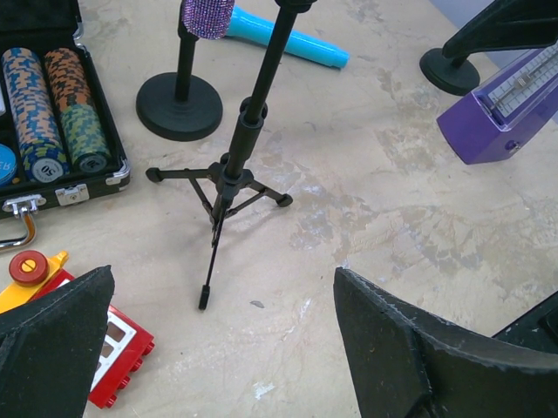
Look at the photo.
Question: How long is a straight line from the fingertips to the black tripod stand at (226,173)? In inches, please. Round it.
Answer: 7

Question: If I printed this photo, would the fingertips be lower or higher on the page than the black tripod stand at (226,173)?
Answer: lower

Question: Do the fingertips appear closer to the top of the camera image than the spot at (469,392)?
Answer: yep

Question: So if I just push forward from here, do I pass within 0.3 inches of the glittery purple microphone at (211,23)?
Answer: nope

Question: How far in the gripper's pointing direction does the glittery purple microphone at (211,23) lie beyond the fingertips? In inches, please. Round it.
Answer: 8

